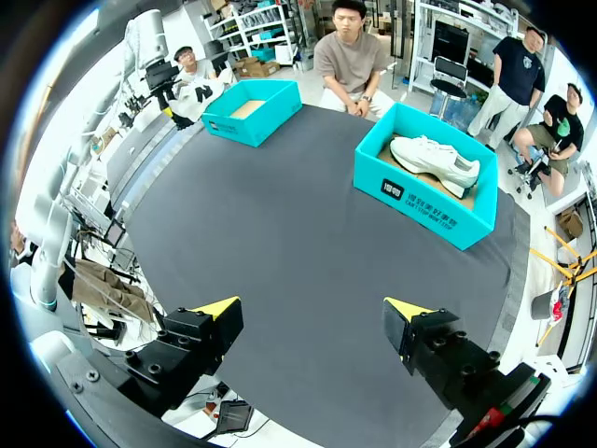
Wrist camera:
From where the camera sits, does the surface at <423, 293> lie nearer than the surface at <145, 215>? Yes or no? Yes.
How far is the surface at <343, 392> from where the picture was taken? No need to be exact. Roughly 0.33 meters from the viewpoint.
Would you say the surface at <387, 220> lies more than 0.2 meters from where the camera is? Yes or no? Yes.
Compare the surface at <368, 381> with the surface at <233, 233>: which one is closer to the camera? Pretty sure it's the surface at <368, 381>.
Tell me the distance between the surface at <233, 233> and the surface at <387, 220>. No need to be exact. Around 0.43 meters.
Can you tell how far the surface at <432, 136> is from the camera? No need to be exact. Maybe 0.50 meters.
